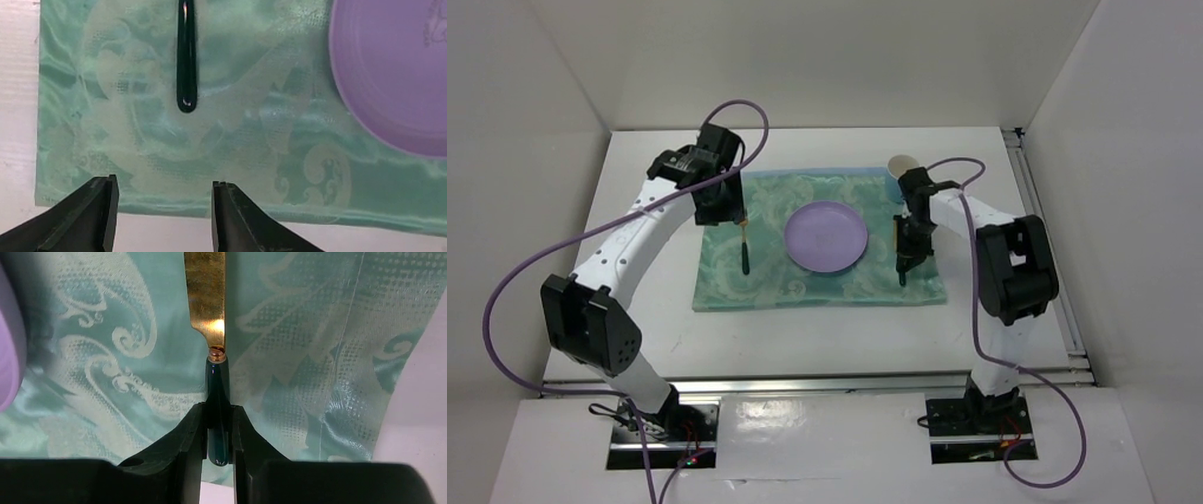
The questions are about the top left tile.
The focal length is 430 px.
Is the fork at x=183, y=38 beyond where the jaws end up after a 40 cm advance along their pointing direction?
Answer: No.
